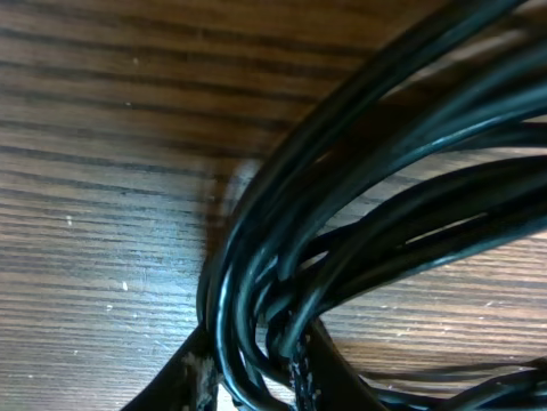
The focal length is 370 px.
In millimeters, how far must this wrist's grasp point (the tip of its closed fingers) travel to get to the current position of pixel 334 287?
30

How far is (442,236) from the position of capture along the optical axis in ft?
0.24

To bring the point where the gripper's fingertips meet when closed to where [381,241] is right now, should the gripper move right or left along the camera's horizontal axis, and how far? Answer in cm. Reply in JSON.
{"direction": "right", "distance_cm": 2.5}

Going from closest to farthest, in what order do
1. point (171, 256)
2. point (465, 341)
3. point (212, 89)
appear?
point (212, 89)
point (171, 256)
point (465, 341)

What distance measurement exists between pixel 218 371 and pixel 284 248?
41 millimetres

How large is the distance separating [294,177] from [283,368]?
56 mm

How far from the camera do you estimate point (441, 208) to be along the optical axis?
0.227ft

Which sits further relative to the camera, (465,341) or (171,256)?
(465,341)

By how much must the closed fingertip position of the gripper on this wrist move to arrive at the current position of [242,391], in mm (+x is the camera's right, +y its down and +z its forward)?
(-4, 15, 1)

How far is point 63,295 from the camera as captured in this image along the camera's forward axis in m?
0.09

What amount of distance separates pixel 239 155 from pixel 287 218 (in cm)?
1.4

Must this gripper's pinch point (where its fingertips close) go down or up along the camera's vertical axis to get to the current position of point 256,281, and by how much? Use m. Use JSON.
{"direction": "up", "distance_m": 0.018}

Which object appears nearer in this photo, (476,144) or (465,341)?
(476,144)

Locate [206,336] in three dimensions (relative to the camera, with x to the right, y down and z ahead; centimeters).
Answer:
(-1.5, 2.9, 8.1)

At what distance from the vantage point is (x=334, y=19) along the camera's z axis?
0.05m

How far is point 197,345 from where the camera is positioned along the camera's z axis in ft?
0.25

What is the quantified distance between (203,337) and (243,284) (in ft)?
0.05

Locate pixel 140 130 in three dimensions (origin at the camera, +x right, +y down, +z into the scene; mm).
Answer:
(-23, -13, 63)

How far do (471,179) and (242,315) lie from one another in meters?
0.05

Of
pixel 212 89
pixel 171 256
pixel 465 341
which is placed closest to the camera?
pixel 212 89

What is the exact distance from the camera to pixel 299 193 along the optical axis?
0.07 metres

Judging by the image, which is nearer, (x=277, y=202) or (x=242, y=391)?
(x=277, y=202)

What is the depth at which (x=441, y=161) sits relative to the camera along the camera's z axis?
0.07m

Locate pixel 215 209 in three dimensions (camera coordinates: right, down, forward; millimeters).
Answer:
(-12, 1, 75)

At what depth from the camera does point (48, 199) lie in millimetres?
72

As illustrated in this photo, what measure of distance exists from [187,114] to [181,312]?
57mm

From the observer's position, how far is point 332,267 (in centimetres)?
7.4
